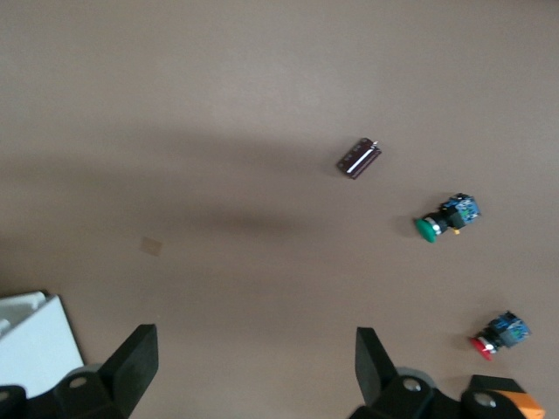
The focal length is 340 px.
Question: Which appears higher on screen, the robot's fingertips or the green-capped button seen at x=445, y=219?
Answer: the green-capped button seen at x=445, y=219

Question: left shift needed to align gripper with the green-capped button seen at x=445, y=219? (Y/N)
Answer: N

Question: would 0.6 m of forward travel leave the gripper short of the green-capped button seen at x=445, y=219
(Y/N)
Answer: N

